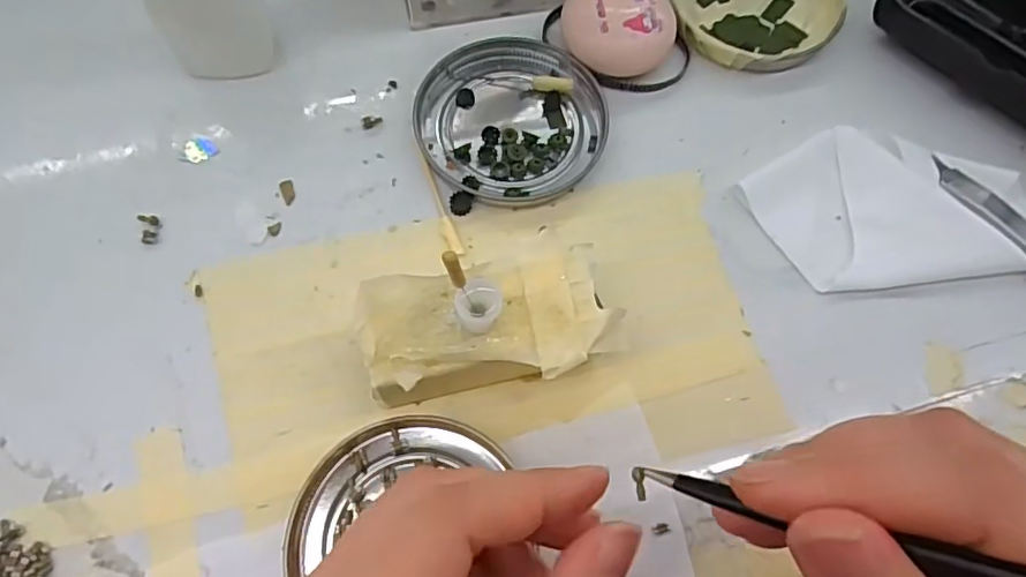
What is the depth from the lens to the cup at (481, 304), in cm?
20.6
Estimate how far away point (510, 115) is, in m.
0.274
